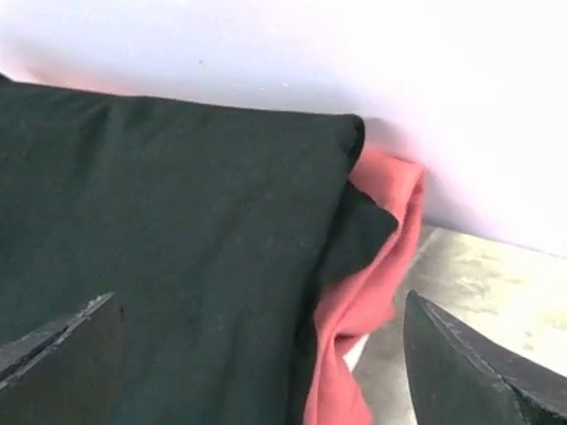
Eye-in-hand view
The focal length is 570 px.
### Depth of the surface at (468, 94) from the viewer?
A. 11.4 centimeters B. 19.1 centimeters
B. 19.1 centimeters

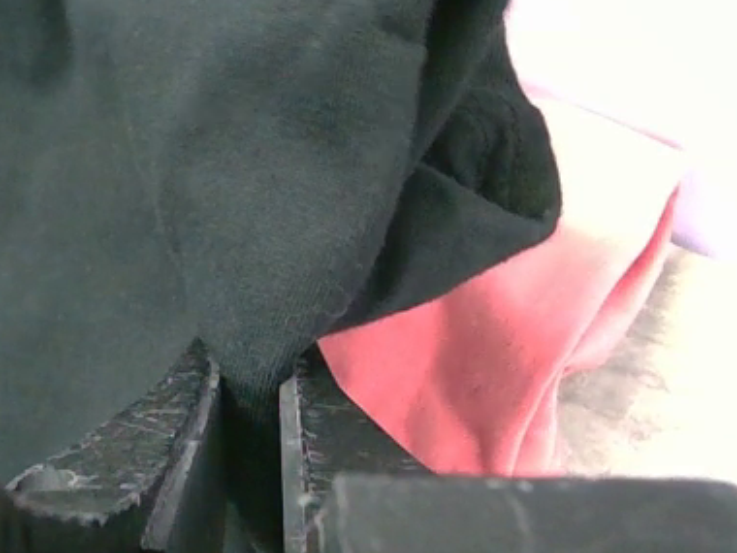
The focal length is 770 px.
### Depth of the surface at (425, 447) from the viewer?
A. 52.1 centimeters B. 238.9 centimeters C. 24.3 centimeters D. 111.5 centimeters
C. 24.3 centimeters

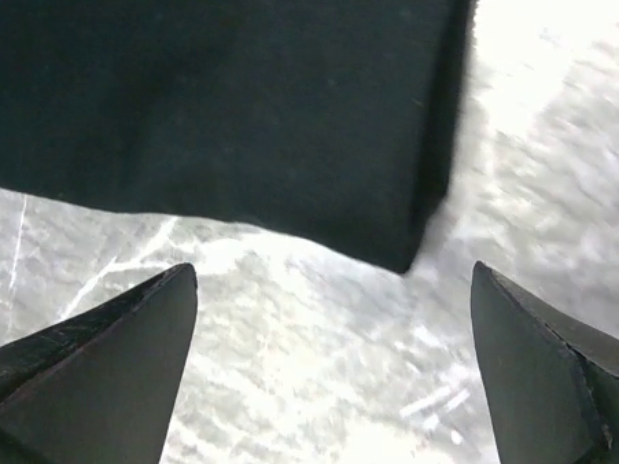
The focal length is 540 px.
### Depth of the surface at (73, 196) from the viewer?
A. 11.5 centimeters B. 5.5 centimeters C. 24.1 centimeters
C. 24.1 centimeters

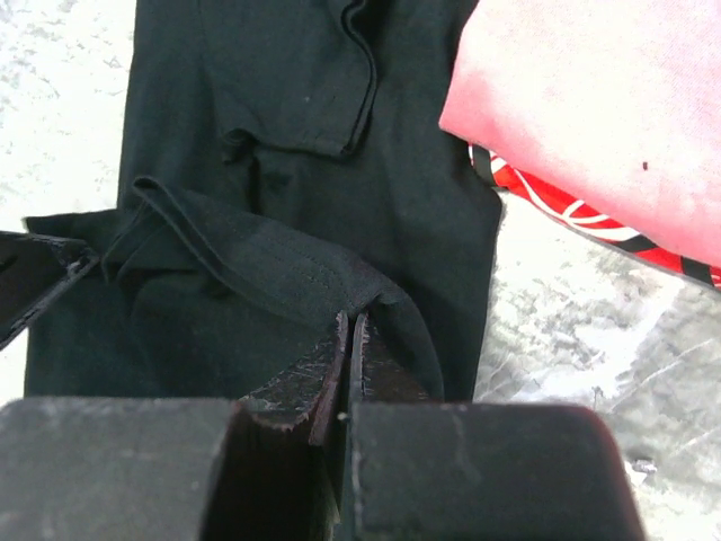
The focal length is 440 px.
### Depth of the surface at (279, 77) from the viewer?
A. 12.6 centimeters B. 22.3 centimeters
B. 22.3 centimeters

